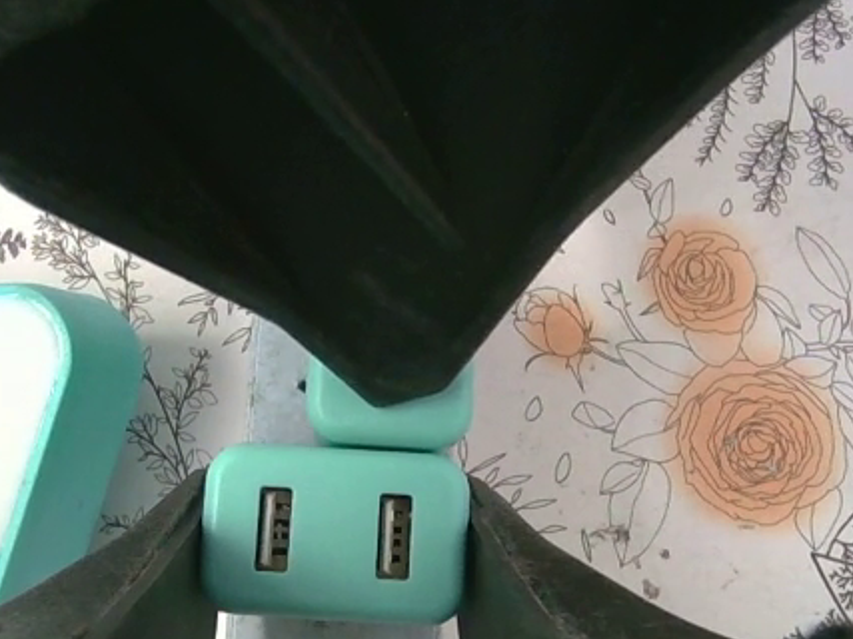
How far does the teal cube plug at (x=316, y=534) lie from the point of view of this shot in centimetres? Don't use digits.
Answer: twelve centimetres
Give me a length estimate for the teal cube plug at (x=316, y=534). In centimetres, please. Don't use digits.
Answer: four centimetres
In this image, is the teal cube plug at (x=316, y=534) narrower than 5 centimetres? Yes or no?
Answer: yes
